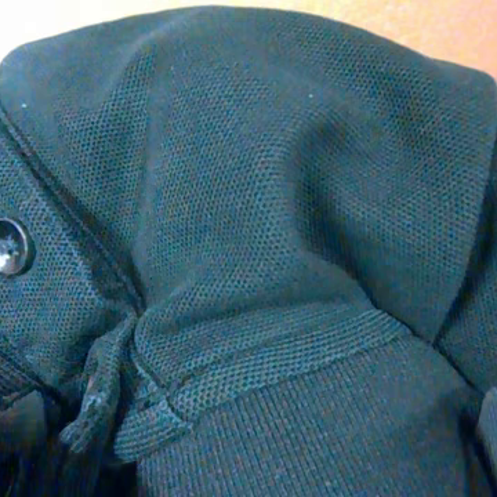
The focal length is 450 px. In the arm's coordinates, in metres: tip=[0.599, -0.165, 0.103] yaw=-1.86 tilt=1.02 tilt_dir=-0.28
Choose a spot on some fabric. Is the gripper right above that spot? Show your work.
Fabric: at (280, 271)
Going straight down, the gripper lands at: (275, 479)
Offset right in the picture ≈ 0.001 m
Offset up in the picture ≈ 0.020 m
Picture right, in the arm's axes = (cos(yaw), sin(yaw)) = (cos(-1.86), sin(-1.86)) = (-0.285, -0.958)
Picture up, in the arm's axes = (-sin(yaw), cos(yaw)) = (0.958, -0.285)
Move = offset right · picture right + offset up · picture up = 0.001 · (-0.285, -0.958) + 0.020 · (0.958, -0.285) = (0.019, -0.007) m
New position = tip + move = (0.599, -0.165) + (0.019, -0.007) = (0.618, -0.172) m
Distance to move = √(0.019² + (-0.007)²) = 0.02025 m
Lined up (within 0.02 m)? 0.02025 ≥ 0.02, so no
